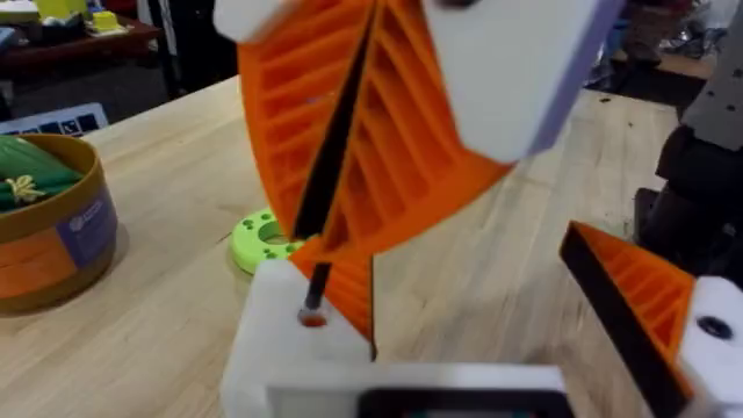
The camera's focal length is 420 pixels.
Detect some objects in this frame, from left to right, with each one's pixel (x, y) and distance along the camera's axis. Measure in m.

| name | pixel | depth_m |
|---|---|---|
| green fabric bundle | [29, 174] | 0.351 |
| brown round container | [52, 250] | 0.322 |
| yellow box | [102, 21] | 1.376 |
| lime green plastic ring | [255, 239] | 0.400 |

